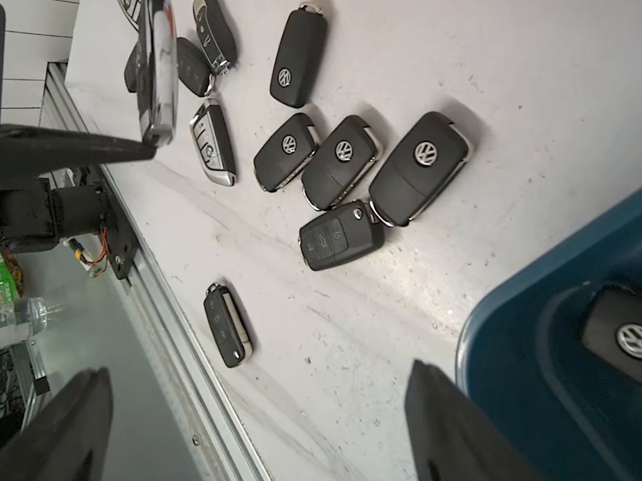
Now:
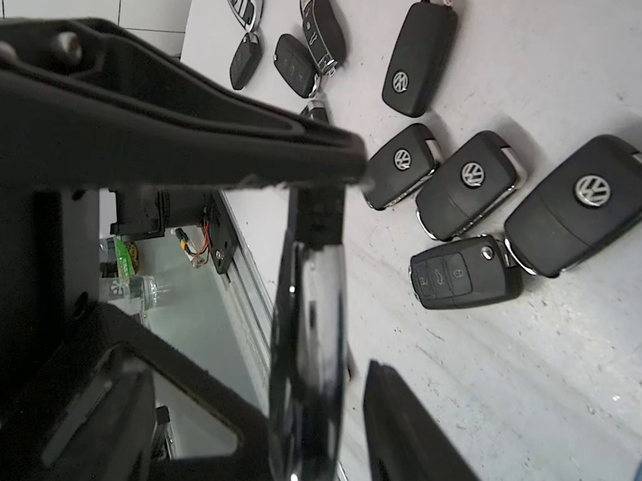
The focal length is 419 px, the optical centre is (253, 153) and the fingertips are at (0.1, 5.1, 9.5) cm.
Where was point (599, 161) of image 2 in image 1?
[428, 131]
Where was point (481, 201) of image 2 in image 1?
[351, 173]
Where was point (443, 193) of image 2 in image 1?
[323, 169]
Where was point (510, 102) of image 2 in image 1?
[368, 91]
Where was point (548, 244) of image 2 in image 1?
[399, 199]
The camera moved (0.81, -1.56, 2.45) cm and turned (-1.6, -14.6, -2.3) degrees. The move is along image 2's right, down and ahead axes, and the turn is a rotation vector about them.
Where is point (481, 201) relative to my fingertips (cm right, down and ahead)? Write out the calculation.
Same point in image 1: (351, 173)
Lens distortion: small
Without the rotation = (351, 173) rotated by (1.6, 14.6, 2.3) degrees = (473, 169)
Parallax in y = 169 − 201 = -32 px
Pixels from centre = 169 − 153 = 16 px
Depth = (focal length × move down − pixels from centre × move ahead) / parallax = (419 × (-1.56) − 16 × 2.45) / (-32) = (-653.64 − 39.2) / (-32) = -692.84 / (-32) = 21.7 cm
Right of the camera ≈ 11.9 cm
Down from the camera ≈ 2.3 cm
From the fingertips = (right, down, depth) − fingertips = (11.9, 2.3, 21.7) − (0.1, 5.1, 9.5) = (11.8, -2.8, 12.2) cm
Between the fingers? no
